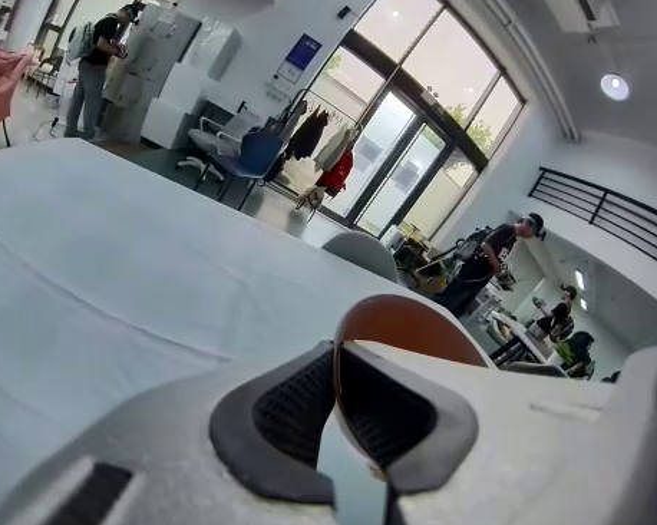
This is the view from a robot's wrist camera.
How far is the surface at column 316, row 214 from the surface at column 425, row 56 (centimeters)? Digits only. 337.2
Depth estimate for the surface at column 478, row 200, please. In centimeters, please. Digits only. 358.1
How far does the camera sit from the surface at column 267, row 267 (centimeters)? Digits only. 34.5
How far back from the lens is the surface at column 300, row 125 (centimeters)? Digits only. 262.9
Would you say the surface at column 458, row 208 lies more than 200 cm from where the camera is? Yep
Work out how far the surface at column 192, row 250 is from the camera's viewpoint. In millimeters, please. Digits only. 272
